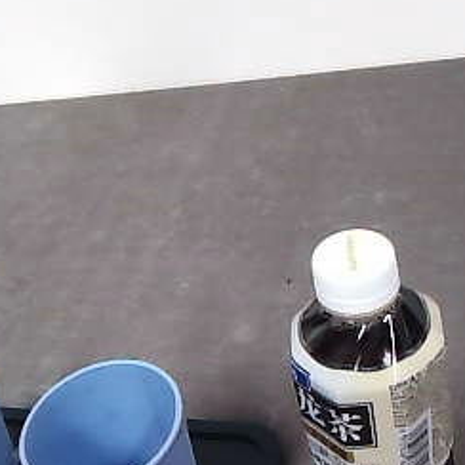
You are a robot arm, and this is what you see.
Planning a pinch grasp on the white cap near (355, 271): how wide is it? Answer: 3.0 cm.
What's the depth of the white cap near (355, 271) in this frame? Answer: 30.8 cm.
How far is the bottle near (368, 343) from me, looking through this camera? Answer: 31.7 cm.
